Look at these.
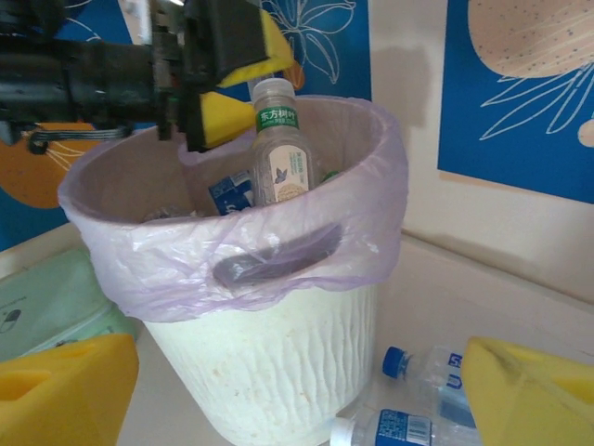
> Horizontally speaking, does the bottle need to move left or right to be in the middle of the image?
Left.
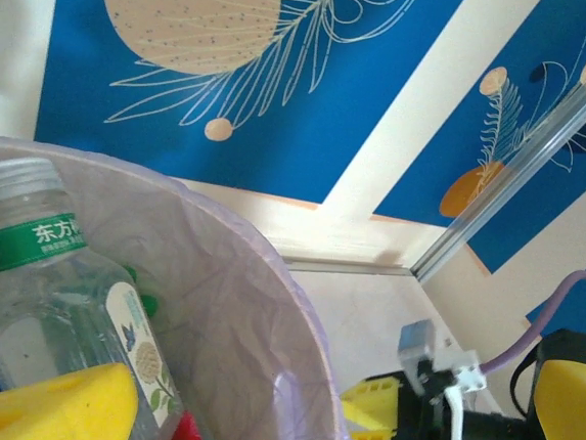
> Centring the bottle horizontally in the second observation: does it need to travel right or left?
Right.
